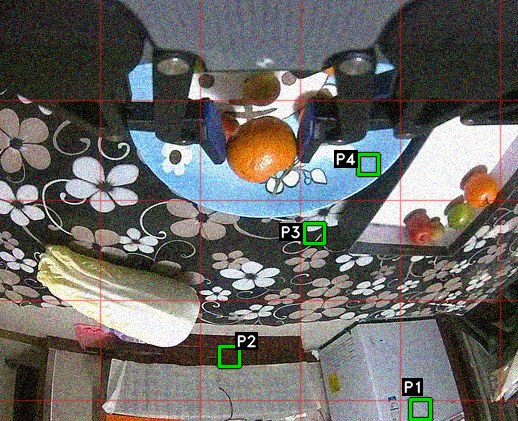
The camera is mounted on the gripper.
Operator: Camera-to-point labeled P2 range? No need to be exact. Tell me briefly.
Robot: Maybe 165 cm.
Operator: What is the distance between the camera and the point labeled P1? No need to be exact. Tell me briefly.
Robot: Roughly 148 cm from the viewpoint.
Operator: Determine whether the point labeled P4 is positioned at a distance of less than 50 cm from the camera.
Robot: yes
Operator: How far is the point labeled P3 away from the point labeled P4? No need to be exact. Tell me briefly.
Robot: ~12 cm
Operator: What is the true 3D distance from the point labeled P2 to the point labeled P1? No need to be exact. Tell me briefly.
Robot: Roughly 128 cm in a straight line.
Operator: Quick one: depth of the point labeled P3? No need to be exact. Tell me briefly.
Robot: Maybe 35 cm.
